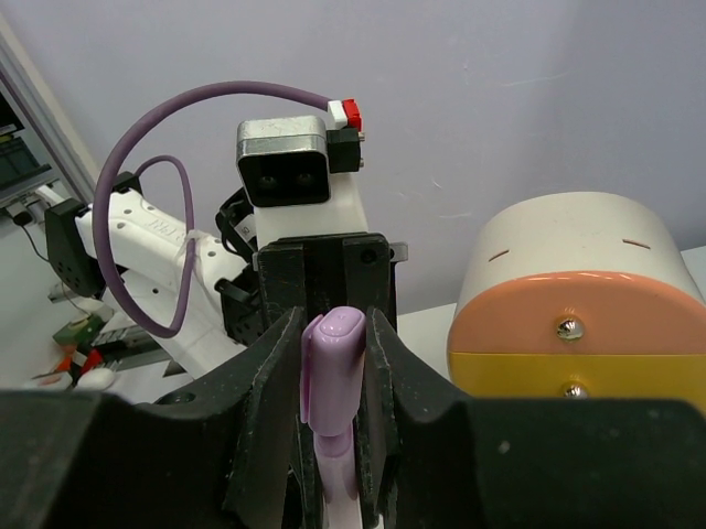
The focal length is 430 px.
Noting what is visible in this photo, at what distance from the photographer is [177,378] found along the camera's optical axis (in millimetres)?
830

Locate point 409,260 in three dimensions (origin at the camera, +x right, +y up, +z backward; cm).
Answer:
(10.2, 1.9, -78.5)

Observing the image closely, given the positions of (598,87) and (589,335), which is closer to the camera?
(589,335)

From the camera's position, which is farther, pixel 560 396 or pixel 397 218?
pixel 397 218

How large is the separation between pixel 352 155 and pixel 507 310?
226 millimetres

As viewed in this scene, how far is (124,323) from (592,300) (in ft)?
3.345

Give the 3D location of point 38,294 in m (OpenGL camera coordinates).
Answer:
(-1.748, -0.131, -2.369)

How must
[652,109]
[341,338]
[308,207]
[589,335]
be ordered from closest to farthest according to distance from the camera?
[341,338] < [308,207] < [589,335] < [652,109]

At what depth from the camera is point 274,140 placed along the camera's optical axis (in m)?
0.191

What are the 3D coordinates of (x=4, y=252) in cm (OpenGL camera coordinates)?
(-180.8, 9.5, -221.6)

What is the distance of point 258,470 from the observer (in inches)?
3.03

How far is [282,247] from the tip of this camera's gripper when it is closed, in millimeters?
67

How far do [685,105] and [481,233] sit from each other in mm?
414

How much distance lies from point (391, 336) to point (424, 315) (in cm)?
66.5

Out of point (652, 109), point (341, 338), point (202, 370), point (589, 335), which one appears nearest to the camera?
point (341, 338)

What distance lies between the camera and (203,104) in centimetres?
64.7

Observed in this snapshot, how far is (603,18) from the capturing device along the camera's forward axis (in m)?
0.580

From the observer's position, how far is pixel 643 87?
2.037 feet

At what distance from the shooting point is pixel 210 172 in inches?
27.57

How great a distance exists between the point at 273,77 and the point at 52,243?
375 millimetres

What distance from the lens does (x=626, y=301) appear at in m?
0.330

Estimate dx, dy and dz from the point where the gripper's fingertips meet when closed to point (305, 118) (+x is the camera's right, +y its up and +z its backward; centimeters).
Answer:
(-1.6, 8.6, -4.8)

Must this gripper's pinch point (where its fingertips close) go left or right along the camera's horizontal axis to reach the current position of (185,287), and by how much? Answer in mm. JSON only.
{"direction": "left", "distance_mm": 140}

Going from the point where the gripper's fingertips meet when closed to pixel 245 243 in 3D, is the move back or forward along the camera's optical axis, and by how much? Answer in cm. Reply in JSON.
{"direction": "forward", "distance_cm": 15.9}

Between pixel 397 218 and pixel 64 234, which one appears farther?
pixel 397 218

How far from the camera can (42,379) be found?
2.183 metres

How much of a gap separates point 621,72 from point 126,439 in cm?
76.4
